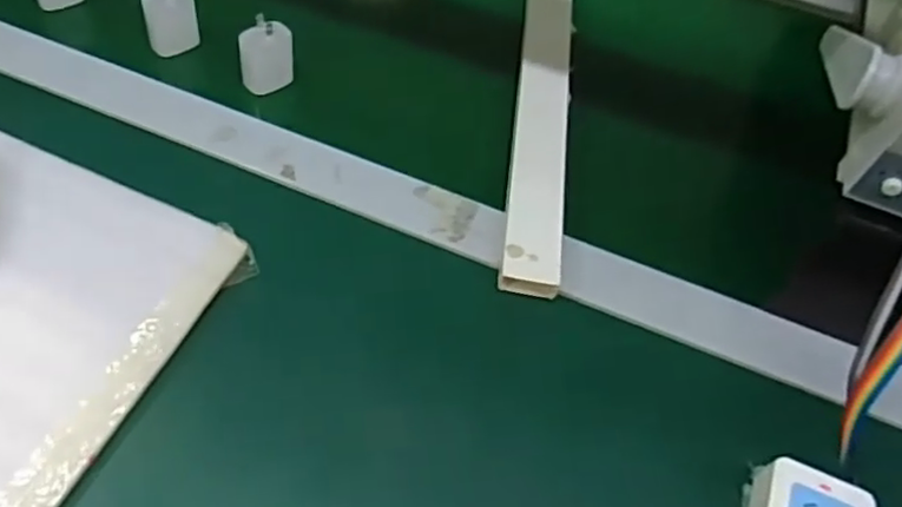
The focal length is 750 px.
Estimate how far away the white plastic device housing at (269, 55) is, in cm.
62.3
